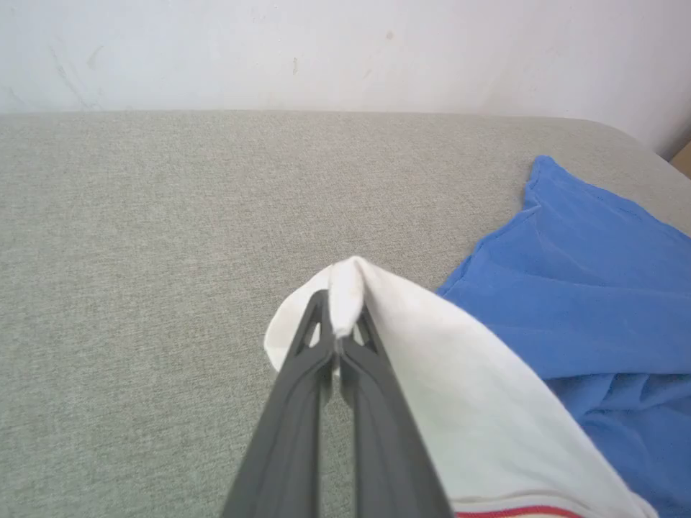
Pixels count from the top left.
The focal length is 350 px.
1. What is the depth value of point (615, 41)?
That's 57.9 centimetres.
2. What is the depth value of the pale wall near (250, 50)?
That's 42.3 centimetres.
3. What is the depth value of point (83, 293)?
That's 17.8 centimetres.
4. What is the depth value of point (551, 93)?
That's 63.4 centimetres.
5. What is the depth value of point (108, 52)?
That's 37.7 centimetres.
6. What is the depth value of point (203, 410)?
That's 15.5 centimetres.
